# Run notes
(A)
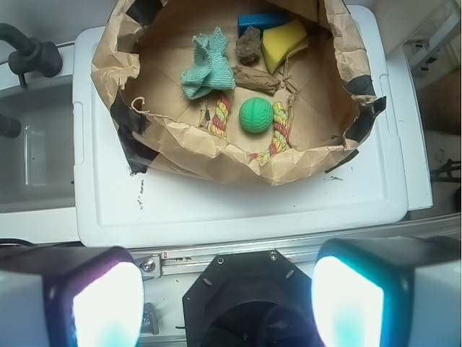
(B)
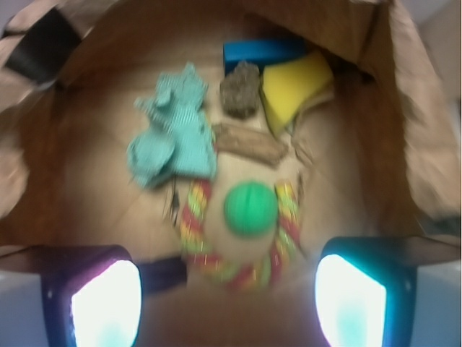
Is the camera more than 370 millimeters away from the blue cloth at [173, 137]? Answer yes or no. No
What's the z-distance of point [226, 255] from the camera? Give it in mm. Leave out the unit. 190
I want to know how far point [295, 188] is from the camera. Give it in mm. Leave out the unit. 194
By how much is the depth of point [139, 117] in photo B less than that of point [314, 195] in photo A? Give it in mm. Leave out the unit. 85
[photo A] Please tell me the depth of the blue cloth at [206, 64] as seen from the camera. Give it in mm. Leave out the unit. 258
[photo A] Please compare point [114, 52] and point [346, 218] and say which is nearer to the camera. point [114, 52]
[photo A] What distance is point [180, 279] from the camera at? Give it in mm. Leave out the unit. 278
